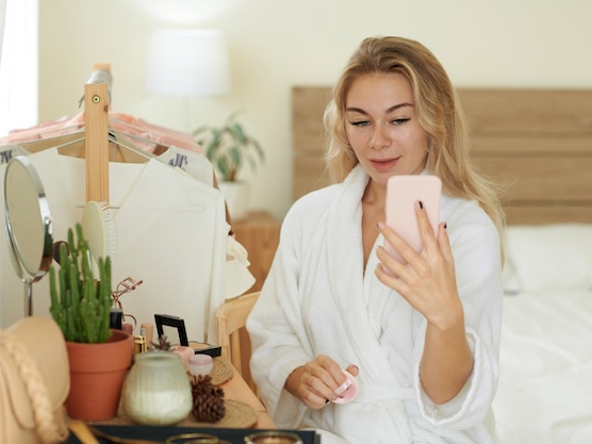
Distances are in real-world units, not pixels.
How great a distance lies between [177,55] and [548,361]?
1.79 m

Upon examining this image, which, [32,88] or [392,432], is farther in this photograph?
[32,88]

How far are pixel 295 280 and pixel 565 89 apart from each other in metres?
2.62

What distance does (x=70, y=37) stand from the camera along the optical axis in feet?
12.1

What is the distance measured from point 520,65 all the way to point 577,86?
0.94 feet

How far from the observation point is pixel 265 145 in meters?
3.95

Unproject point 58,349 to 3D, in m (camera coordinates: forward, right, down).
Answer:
(1.05, -0.27, 0.15)

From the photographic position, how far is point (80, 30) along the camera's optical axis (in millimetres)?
3706

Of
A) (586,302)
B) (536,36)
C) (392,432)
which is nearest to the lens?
(392,432)

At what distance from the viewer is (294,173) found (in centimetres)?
390

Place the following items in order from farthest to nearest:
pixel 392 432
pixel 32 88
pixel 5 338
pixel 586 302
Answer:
pixel 586 302 > pixel 32 88 > pixel 392 432 > pixel 5 338

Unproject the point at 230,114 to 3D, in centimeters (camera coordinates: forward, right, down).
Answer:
(391, -28, -46)

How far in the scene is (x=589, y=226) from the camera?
386cm

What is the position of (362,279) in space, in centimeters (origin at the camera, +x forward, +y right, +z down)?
(174, 13, 11)

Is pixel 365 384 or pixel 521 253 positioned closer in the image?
pixel 365 384

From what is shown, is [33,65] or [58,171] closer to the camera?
[58,171]

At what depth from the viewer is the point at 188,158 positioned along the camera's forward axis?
204 centimetres

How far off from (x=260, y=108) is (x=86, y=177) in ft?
7.69

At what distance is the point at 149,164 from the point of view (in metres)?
1.91

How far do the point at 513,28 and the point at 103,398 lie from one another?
3265mm

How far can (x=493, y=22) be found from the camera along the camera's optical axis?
3976 mm

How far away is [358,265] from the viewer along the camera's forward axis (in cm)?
175

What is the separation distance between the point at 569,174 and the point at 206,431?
324cm
